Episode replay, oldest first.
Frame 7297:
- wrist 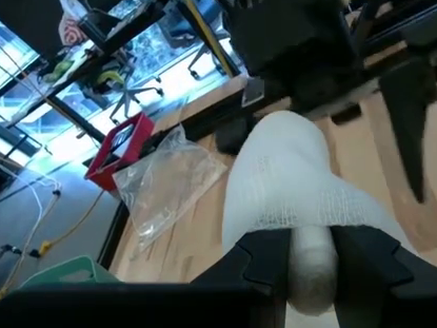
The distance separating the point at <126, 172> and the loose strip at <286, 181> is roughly 65.9cm.
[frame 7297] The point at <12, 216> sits 385.6cm from the camera.
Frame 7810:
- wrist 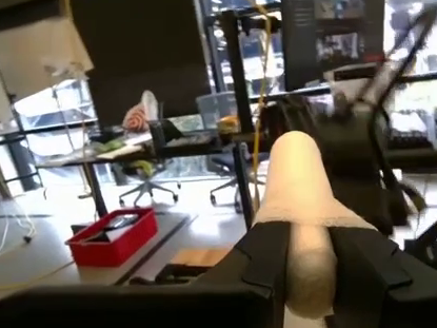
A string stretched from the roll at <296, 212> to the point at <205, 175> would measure 366.7cm.
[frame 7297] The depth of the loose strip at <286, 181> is 10.5cm.
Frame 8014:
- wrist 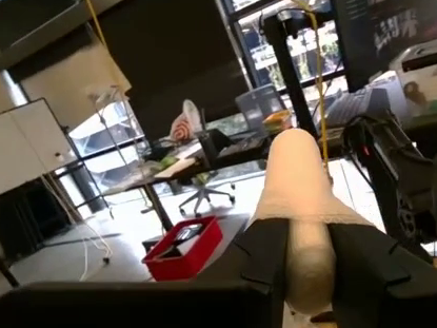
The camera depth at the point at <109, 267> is 335.5cm.
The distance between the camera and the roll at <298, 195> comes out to 10.0cm.
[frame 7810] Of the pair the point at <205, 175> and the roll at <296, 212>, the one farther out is the point at <205, 175>.
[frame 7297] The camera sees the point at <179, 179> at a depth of 65.4cm.
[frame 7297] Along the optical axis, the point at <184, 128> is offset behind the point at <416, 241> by 46.5cm.
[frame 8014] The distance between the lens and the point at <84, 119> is 443.7cm.
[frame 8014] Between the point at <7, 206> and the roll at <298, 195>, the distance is 515.7cm.
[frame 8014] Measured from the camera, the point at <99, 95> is 419.6cm away.
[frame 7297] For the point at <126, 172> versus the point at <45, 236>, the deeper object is the point at <45, 236>.
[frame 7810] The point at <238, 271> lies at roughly 6.4cm from the camera.
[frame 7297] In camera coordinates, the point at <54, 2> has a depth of 329.2cm.
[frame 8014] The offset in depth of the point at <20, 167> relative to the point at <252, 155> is 228.4cm.
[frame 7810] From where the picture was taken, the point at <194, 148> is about 213.2cm away.
